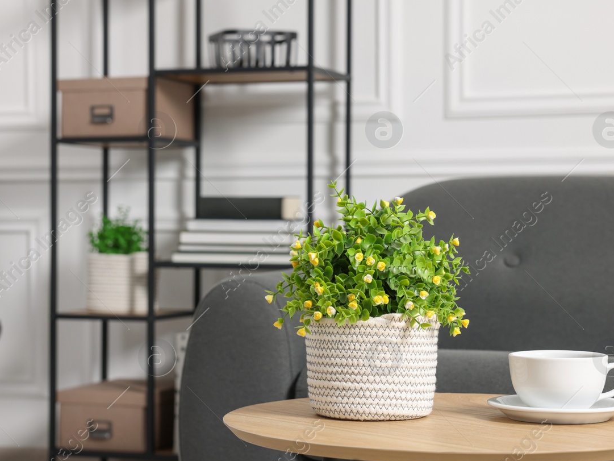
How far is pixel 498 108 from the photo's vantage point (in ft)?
8.62

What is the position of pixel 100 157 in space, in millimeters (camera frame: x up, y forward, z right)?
(242, 2965, -688)

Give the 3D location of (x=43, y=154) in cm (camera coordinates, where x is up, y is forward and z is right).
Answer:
(26, 302, -90)

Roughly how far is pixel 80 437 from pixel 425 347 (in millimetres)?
1772

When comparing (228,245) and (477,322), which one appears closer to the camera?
(477,322)

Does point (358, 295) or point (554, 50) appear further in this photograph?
point (554, 50)

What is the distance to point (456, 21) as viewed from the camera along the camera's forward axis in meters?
2.67

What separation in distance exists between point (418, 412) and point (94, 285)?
1.79m

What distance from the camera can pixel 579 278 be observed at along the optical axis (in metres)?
2.13

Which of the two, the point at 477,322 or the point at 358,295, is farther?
the point at 477,322

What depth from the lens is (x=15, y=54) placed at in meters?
3.05

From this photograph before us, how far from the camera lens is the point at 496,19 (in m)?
2.64

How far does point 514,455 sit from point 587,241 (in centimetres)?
138

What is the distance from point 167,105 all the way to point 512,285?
1.14 metres

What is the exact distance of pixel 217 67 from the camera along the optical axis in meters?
2.57

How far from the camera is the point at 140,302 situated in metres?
2.68

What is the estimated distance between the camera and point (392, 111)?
107 inches

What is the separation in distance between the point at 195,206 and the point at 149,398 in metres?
0.66

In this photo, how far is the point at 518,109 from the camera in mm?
2614

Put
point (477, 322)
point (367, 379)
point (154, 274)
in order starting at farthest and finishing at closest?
point (154, 274), point (477, 322), point (367, 379)

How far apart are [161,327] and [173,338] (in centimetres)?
9

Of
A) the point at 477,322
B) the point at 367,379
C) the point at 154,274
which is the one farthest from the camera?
the point at 154,274

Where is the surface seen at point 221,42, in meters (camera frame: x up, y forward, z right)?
(0.54, 2.60, -0.25)
